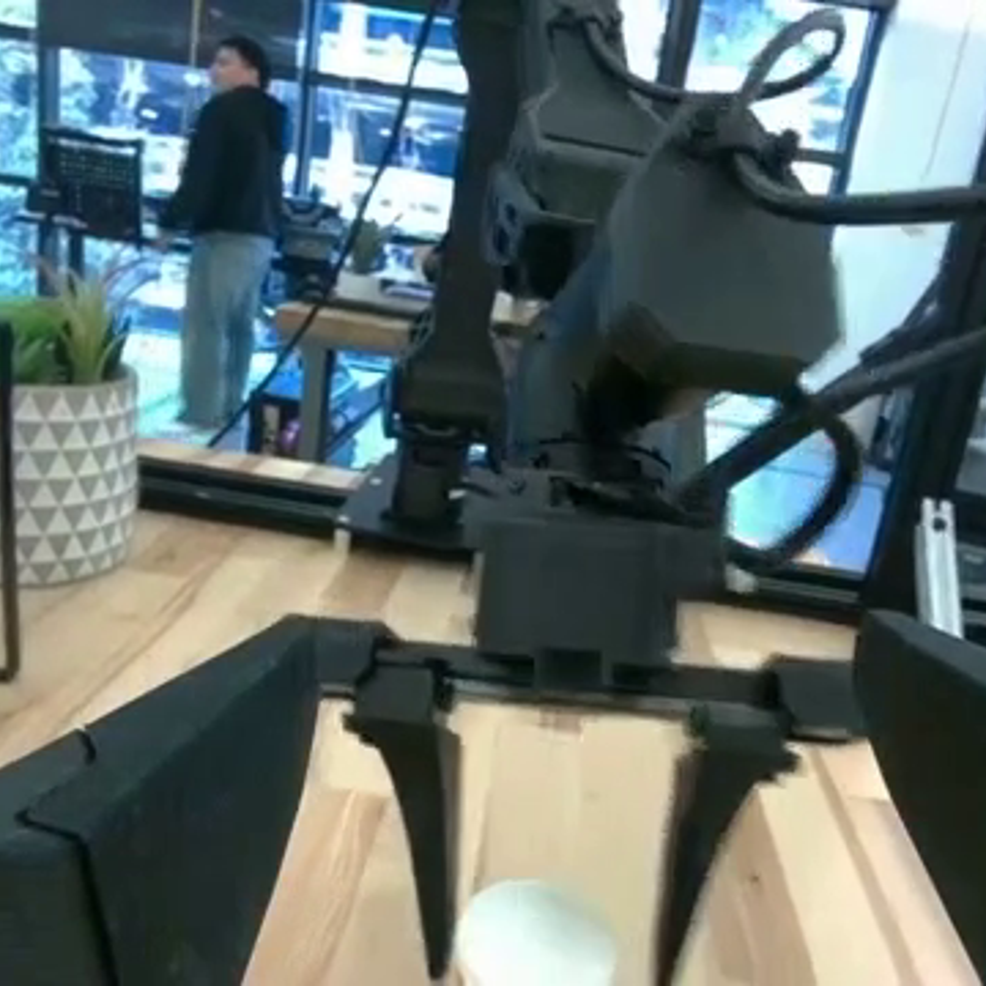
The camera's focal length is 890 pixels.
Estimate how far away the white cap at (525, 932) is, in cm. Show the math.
Physical span ≈ 4.3 cm
Endpoints: (458, 932), (612, 932)
Apparent span = 612 - 458 = 154 px
Distance from the camera = focal length · physical span / apparent span = 890 · 4.3 / 154 = 24.9 cm
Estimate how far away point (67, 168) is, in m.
3.638
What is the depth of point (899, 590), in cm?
65.9
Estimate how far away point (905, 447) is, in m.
0.647
